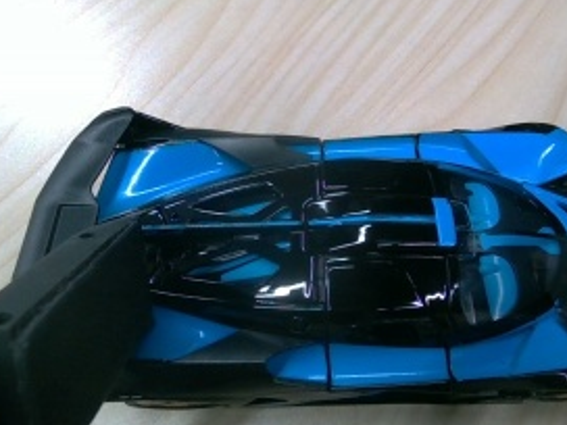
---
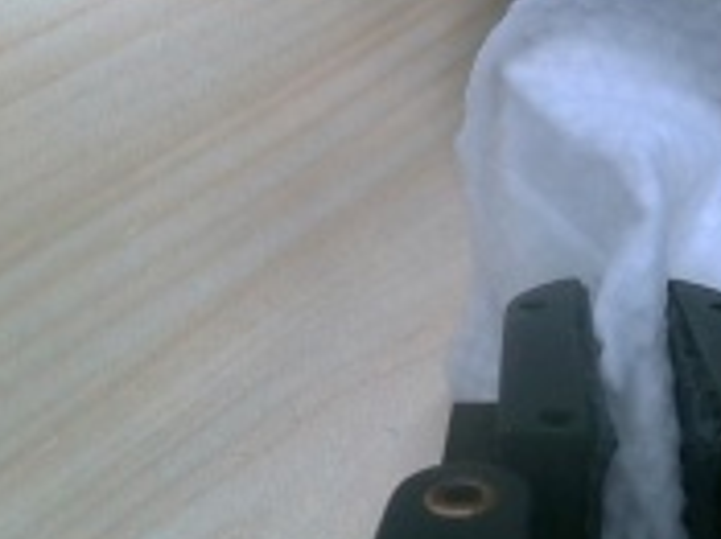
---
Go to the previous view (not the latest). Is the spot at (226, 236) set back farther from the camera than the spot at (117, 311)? Yes
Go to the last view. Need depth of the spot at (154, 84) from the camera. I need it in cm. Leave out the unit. 17.2
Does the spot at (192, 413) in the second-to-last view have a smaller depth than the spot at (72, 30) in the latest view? Yes
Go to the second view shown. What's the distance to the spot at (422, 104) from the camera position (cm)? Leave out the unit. 16.9
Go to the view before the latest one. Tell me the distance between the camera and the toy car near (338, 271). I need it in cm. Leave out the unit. 9.3
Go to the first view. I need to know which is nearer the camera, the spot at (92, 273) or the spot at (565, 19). spot at (92, 273)
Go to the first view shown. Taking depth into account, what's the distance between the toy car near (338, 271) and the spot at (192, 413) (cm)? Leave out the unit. 5.3
